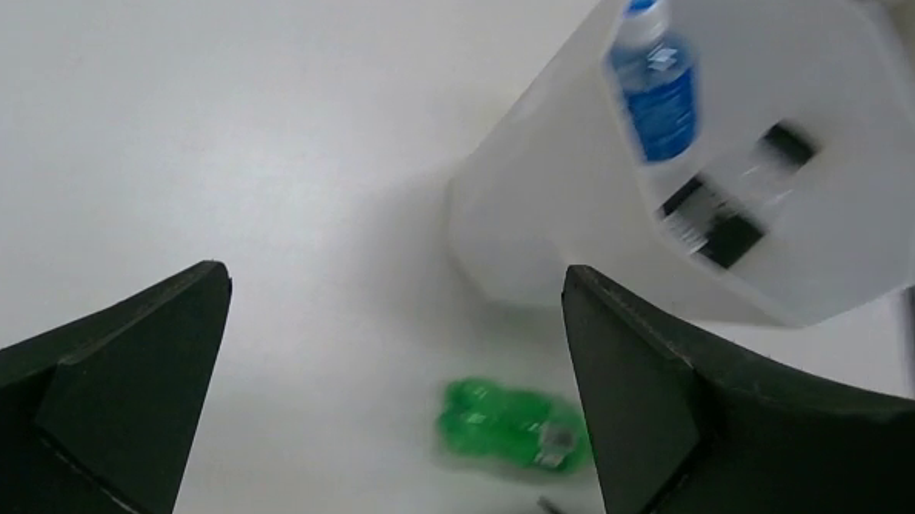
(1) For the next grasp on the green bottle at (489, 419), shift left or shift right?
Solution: right
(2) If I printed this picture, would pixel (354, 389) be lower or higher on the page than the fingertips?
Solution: lower
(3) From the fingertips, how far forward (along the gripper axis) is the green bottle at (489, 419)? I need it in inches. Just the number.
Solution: 3.4
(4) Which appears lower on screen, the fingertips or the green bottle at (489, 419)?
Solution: the green bottle at (489, 419)
